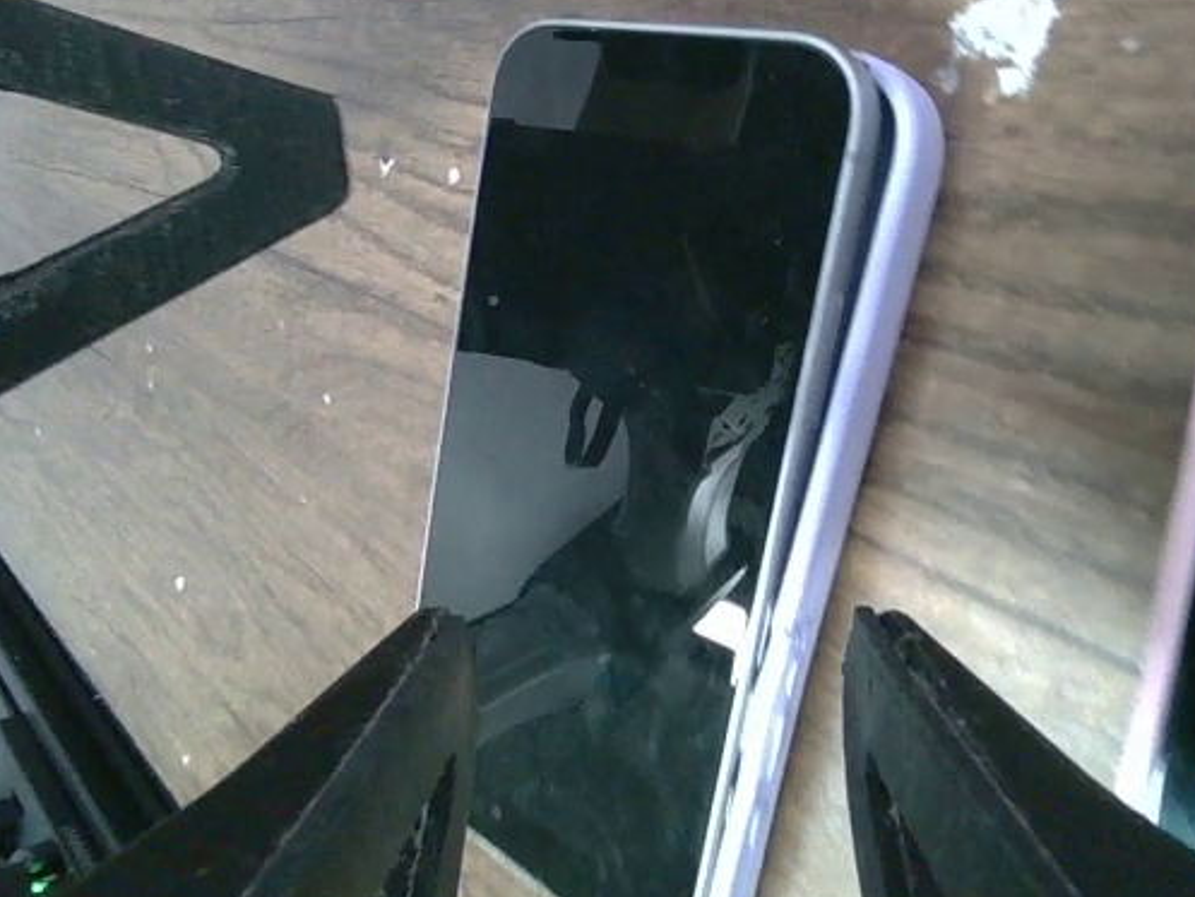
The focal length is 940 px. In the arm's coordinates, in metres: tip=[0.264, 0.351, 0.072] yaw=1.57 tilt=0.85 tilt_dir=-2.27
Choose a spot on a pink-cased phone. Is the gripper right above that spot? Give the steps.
Pink-cased phone: at (732, 864)
Going straight down, the gripper lands at: (911, 585)
Error right in the image ≈ -0.024 m
Error up in the image ≈ -0.043 m
Image right, in the arm's axes = (cos(yaw), sin(yaw)) = (cos(1.57), sin(1.57)) = (0.001, 1.000)
Image up, in the arm's axes = (-sin(yaw), cos(yaw)) = (-1.000, 0.001)
Move = error right · image right + error up · image up = -0.024 · (0.001, 1.000) + (-0.043) · (-1.000, 0.001) = (0.043, -0.024) m
Target = tip + move = (0.264, 0.351) + (0.043, -0.024) = (0.307, 0.327) m
Length of the move = √(0.043² + (-0.024)²) = 0.049 m
Lined up (within 0.02 m)? 0.049 ≥ 0.02, so no
